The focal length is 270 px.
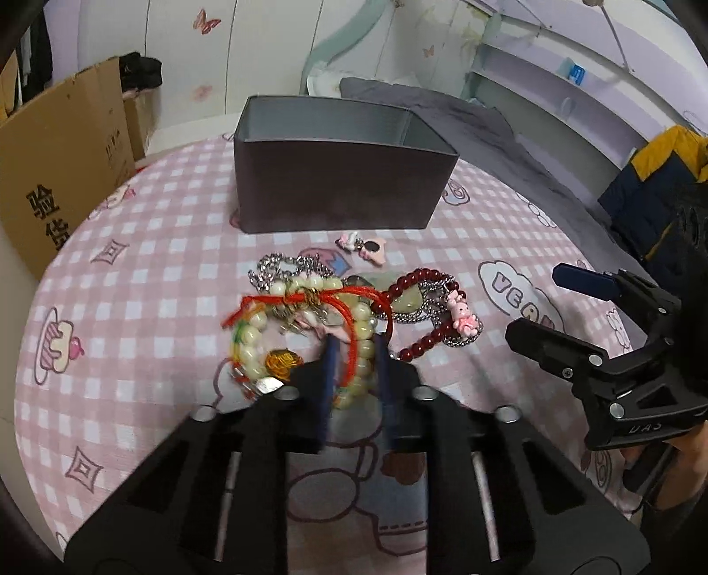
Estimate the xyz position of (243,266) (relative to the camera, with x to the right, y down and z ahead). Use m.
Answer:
(-0.066, -0.004, 0.152)

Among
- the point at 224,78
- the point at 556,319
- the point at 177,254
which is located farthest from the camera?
the point at 224,78

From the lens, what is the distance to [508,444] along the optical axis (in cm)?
5.2

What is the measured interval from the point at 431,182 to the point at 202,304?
16.0cm

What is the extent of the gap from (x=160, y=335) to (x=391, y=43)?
1.608 metres

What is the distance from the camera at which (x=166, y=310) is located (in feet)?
0.401

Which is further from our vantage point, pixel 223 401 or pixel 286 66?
pixel 286 66

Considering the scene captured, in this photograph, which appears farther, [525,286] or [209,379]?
[525,286]

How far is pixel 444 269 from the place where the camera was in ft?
0.609

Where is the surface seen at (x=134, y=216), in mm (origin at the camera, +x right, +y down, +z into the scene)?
(-170, -43, 156)

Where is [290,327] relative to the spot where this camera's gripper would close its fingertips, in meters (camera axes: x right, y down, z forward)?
(-0.033, -0.007, 0.004)

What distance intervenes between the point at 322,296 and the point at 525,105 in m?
1.812

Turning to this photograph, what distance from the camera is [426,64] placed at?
1.245 m

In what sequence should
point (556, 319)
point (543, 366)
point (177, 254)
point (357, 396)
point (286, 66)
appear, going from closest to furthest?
point (543, 366) < point (357, 396) < point (177, 254) < point (556, 319) < point (286, 66)

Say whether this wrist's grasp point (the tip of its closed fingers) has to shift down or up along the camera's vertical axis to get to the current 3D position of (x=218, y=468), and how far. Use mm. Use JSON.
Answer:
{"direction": "down", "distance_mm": 17}

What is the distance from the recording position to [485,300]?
0.575 ft

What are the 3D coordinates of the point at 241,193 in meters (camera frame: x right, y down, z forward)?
(-0.067, -0.046, 0.146)

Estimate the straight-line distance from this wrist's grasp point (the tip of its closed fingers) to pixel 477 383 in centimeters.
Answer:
7.4

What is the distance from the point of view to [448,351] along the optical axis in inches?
5.68

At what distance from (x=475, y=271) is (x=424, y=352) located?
0.289ft

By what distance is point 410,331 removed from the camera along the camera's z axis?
149mm

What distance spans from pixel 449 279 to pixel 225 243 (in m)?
0.145

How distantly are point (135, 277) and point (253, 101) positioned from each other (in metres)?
0.154

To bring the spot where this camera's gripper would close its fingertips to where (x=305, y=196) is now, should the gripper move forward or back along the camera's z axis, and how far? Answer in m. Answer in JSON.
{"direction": "forward", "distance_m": 0.029}

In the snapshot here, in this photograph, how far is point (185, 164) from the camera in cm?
20.7

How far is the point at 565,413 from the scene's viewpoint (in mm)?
124

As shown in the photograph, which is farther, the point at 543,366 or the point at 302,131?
the point at 302,131
